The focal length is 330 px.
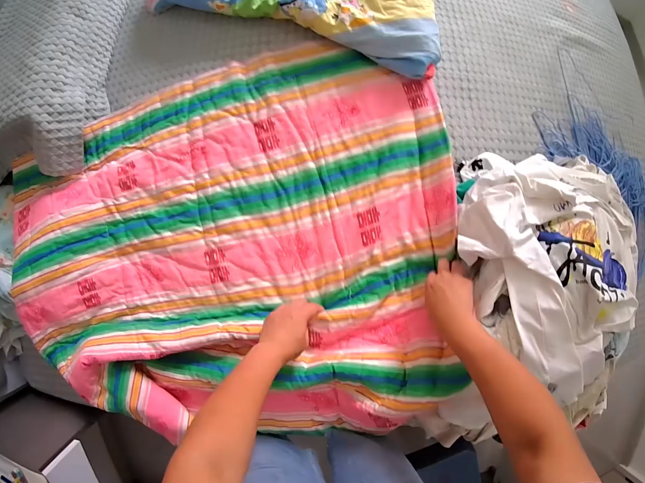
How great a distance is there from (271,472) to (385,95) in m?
0.73

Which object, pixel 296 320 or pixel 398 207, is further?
pixel 398 207

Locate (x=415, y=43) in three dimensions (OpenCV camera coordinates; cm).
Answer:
(16.3, -37.5, 51.4)

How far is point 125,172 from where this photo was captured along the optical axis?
1.848 ft

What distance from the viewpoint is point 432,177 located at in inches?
22.46

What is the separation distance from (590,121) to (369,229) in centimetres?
67.4

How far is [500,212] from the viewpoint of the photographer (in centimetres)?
44.9

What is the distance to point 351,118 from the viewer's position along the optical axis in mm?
583

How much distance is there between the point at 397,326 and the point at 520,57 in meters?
0.71

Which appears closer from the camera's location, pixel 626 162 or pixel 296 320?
pixel 296 320

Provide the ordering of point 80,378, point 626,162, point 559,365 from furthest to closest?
point 626,162 → point 80,378 → point 559,365

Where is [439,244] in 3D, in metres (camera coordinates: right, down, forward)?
(0.210, 0.005, 0.563)

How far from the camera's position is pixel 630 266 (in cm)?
42.1

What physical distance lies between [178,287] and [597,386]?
86.3cm

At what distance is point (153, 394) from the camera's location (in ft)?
1.80

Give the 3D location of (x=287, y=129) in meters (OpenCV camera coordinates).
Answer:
(-0.067, -0.206, 0.577)

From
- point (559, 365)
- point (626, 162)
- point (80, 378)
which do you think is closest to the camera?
point (559, 365)

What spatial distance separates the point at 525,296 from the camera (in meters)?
0.42

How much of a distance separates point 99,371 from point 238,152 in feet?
1.73

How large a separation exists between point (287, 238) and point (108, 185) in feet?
1.28

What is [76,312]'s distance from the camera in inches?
20.82

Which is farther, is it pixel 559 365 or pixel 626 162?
pixel 626 162

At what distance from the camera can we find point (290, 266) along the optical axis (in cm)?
58.9
